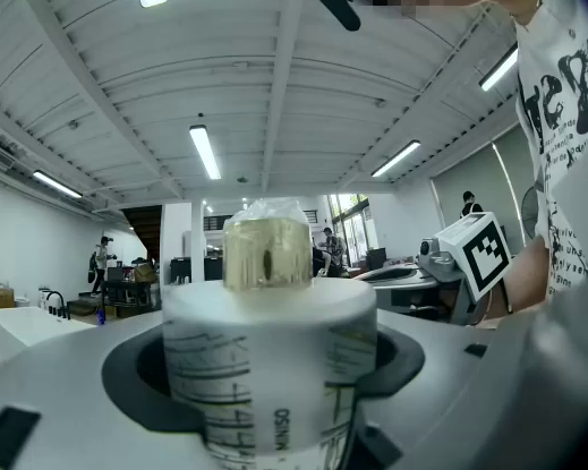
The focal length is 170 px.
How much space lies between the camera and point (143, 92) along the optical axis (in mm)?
1116

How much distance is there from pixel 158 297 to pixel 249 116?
4467 mm

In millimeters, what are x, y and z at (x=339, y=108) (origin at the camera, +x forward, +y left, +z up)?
(2125, -717, 1833)

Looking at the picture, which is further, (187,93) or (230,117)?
(230,117)

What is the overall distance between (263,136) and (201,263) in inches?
120.13

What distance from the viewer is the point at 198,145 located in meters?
1.89

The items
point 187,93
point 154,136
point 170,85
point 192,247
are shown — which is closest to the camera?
point 170,85

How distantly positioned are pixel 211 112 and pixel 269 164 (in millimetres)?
1455

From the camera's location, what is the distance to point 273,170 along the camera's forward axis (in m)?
3.70

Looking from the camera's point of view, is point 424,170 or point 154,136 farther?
point 424,170

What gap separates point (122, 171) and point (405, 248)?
8020 millimetres

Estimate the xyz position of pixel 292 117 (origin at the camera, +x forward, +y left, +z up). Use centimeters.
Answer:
(220.2, -2.6, 173.4)

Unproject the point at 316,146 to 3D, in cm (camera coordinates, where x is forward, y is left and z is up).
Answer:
(302.7, -46.5, 167.3)

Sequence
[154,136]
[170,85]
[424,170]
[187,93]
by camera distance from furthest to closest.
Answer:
[424,170]
[154,136]
[187,93]
[170,85]

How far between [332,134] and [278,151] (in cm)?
103.9

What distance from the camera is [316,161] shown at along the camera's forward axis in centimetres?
356.2

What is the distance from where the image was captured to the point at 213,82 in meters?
1.35

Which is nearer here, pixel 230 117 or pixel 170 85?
pixel 170 85

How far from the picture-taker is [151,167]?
2.22 m

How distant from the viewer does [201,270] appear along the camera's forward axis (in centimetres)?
357.0

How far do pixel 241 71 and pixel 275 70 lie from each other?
0.37 meters

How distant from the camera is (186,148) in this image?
2.34 meters

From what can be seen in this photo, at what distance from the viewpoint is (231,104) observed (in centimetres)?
174.2
